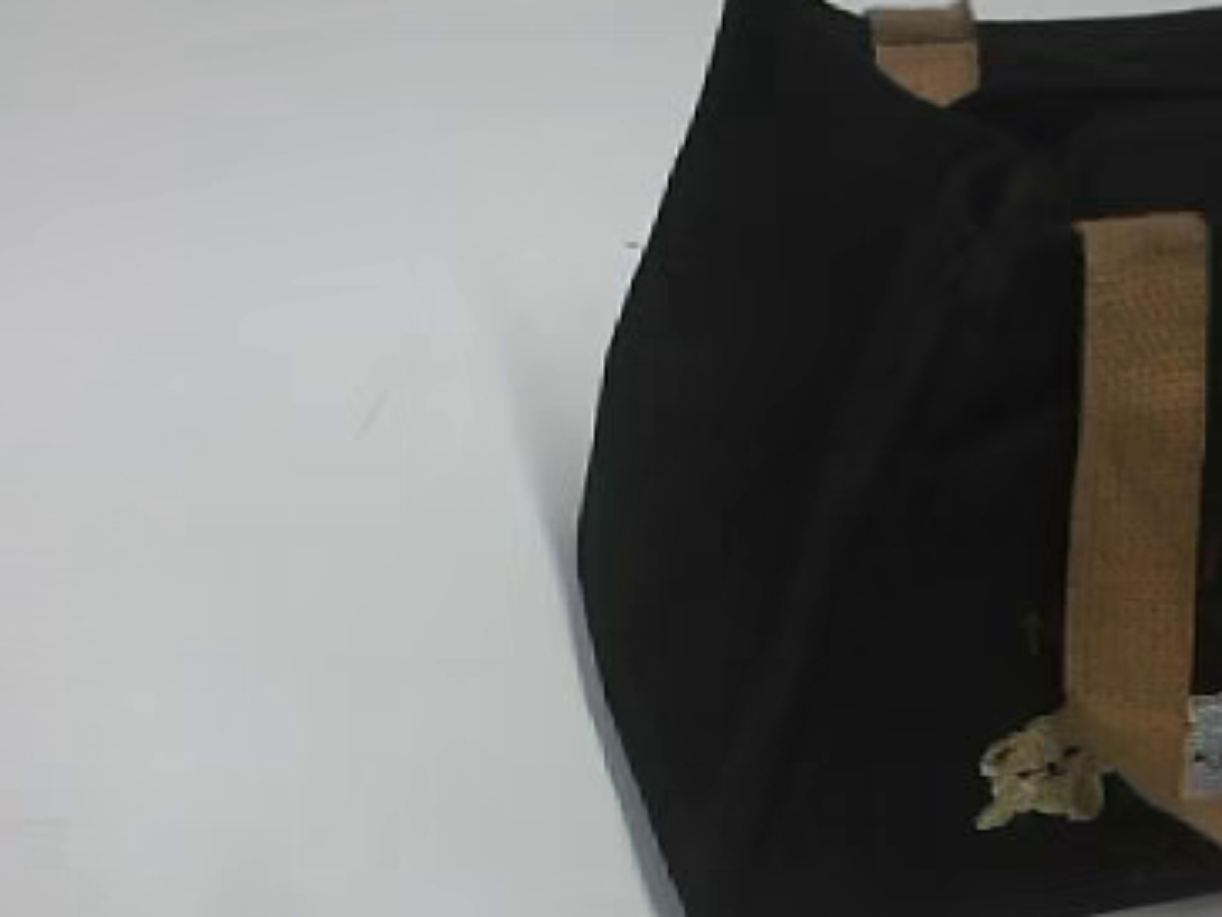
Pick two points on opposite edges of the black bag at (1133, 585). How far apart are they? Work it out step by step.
Real size ≈ 23.2 cm
Edge pixels: (1133, 18), (1133, 908)
Size in the image = 908 - 18 = 890 px
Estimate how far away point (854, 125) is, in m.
0.354
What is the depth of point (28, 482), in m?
0.566
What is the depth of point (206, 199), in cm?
68.6
